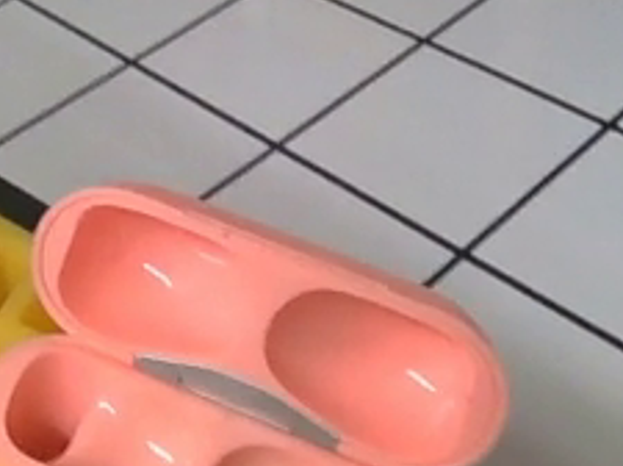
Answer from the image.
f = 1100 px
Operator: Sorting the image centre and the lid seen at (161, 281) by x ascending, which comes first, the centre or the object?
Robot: The object
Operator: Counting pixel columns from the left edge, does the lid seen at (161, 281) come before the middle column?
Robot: Yes
